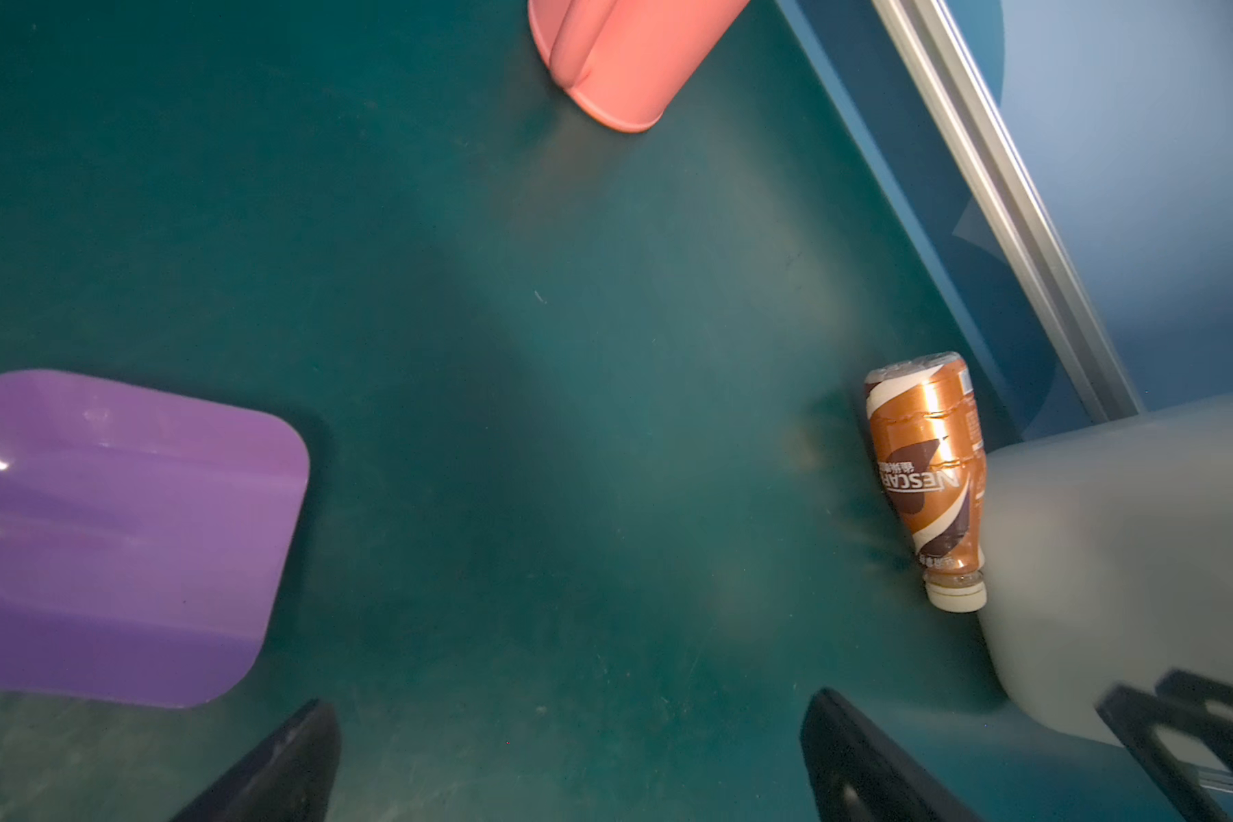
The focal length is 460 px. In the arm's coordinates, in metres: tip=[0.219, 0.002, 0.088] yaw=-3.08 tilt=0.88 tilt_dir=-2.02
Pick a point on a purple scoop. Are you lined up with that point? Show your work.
Purple scoop: at (111, 501)
Going straight down, the gripper lands at: (447, 658)
Error right in the image ≈ -0.095 m
Error up in the image ≈ 0.044 m
Image right, in the arm's axes = (cos(yaw), sin(yaw)) = (cos(-3.08), sin(-3.08)) = (-0.998, -0.062)
Image up, in the arm's axes = (-sin(yaw), cos(yaw)) = (0.062, -0.998)
Move = error right × image right + error up × image up = -0.095 × (-0.998, -0.062) + 0.044 × (0.062, -0.998) = (0.098, -0.038) m
Target = tip + move = (0.219, 0.002) + (0.098, -0.038) = (0.317, -0.036) m
Length of the move = √(0.098² + (-0.038)²) = 0.105 m
Lined up (within 0.02 m)? 0.105 ≥ 0.02, so no
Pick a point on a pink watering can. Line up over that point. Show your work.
Pink watering can: at (623, 53)
Going straight down, the gripper lands at: (447, 658)
Error right in the image ≈ 0.059 m
Error up in the image ≈ 0.256 m
Image right, in the arm's axes = (cos(yaw), sin(yaw)) = (cos(-3.08), sin(-3.08)) = (-0.998, -0.062)
Image up, in the arm's axes = (-sin(yaw), cos(yaw)) = (0.062, -0.998)
Move = error right × image right + error up × image up = 0.059 × (-0.998, -0.062) + 0.256 × (0.062, -0.998) = (-0.043, -0.259) m
Target = tip + move = (0.219, 0.002) + (-0.043, -0.259) = (0.176, -0.257) m
Length of the move = √((-0.043)² + (-0.259)²) = 0.263 m
Lined up before moving (within 0.02 m)? 0.263 ≥ 0.02, so no
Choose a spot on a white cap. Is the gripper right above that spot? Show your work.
White cap: at (961, 601)
Going straight down, the gripper lands at: (447, 658)
Error right in the image ≈ 0.336 m
Error up in the image ≈ 0.010 m
Image right, in the arm's axes = (cos(yaw), sin(yaw)) = (cos(-3.08), sin(-3.08)) = (-0.998, -0.062)
Image up, in the arm's axes = (-sin(yaw), cos(yaw)) = (0.062, -0.998)
Move = error right × image right + error up × image up = 0.336 × (-0.998, -0.062) + 0.010 × (0.062, -0.998) = (-0.335, -0.031) m
Target = tip + move = (0.219, 0.002) + (-0.335, -0.031) = (-0.116, -0.029) m
Length of the move = √((-0.335)² + (-0.031)²) = 0.336 m
Lined up (within 0.02 m)? 0.336 ≥ 0.02, so no
